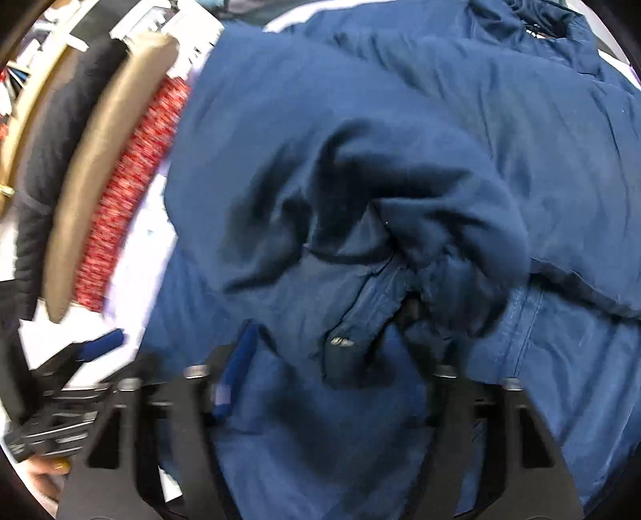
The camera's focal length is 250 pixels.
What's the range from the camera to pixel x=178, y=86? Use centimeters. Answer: 27.1 cm.
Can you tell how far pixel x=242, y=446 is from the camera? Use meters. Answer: 0.146 m.
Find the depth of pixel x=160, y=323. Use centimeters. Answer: 20.4 cm.
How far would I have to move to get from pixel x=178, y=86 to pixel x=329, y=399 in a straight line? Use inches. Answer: 17.6 in.
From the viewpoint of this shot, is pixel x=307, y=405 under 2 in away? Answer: No.
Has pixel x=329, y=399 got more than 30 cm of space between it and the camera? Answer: No.
